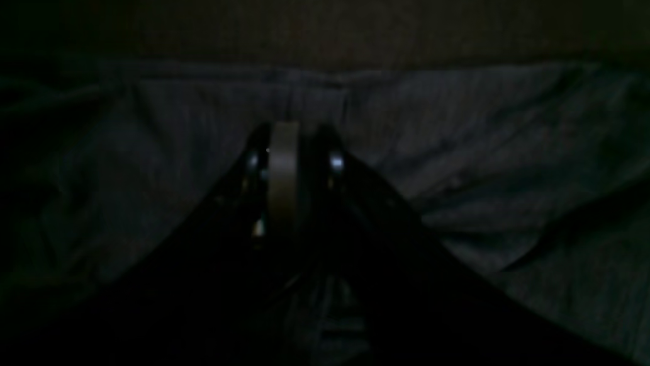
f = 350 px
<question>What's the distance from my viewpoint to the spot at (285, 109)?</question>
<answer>~14.1 centimetres</answer>
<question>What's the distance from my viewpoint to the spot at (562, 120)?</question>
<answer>~13.7 centimetres</answer>
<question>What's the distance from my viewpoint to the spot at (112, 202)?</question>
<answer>~15.3 centimetres</answer>
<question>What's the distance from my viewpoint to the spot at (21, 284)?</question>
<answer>~15.4 centimetres</answer>
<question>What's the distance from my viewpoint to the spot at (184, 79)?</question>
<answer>~13.9 centimetres</answer>
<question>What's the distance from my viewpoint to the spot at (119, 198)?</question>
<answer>~15.3 centimetres</answer>
